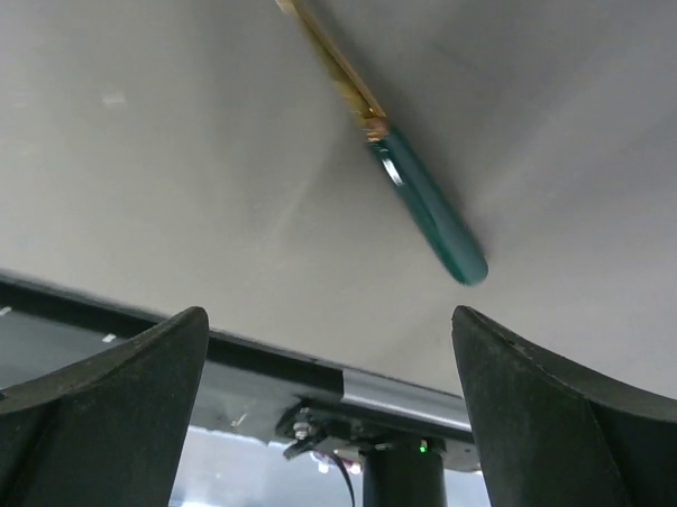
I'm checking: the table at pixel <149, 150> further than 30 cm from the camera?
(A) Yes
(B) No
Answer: B
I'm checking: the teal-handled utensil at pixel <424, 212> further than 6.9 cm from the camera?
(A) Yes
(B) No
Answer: A
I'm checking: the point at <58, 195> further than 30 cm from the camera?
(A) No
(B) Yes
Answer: A
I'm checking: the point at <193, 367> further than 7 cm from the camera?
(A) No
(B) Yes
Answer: B
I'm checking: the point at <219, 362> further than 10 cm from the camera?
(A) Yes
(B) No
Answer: A
